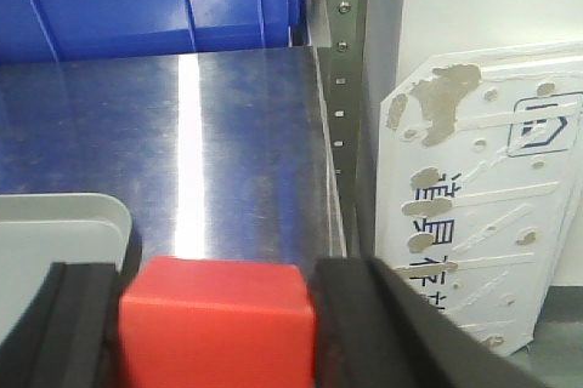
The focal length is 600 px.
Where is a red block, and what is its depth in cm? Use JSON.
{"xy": [216, 334], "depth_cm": 10.1}
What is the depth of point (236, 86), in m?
0.497
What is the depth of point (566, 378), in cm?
110.9
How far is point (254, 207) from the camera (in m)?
0.389
